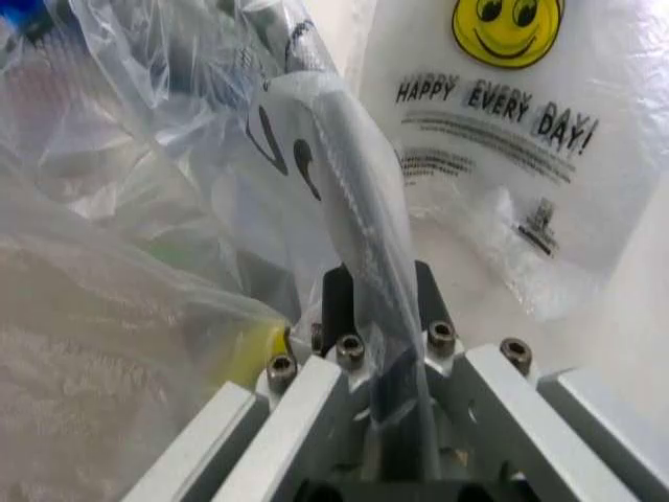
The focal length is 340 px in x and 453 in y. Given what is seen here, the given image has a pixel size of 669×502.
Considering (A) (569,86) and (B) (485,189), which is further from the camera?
(B) (485,189)

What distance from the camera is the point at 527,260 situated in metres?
0.325

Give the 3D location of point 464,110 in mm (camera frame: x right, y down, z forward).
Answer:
(143, -118, 364)

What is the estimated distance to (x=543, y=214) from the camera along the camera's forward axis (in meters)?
0.310

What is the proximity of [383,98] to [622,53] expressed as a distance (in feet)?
0.608

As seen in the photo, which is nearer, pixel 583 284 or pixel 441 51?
pixel 583 284

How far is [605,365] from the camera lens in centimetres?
39.0

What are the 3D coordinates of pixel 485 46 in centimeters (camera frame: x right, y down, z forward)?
(15.4, -15.8, 33.7)

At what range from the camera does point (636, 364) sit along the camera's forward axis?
14.77 inches

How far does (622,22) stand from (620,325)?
0.813 feet

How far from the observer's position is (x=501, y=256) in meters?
0.351

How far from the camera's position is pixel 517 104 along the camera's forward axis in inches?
12.80

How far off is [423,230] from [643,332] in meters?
0.245

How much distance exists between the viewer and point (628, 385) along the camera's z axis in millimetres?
385

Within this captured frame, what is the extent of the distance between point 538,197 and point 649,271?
0.147 metres

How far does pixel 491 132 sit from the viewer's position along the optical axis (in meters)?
0.352

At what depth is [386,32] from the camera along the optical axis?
0.310 metres

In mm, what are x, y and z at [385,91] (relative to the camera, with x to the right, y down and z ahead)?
(53, -122, 333)

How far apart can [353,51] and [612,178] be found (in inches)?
11.18

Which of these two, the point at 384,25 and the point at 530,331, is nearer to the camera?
the point at 384,25

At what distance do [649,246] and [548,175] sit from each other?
0.456 feet
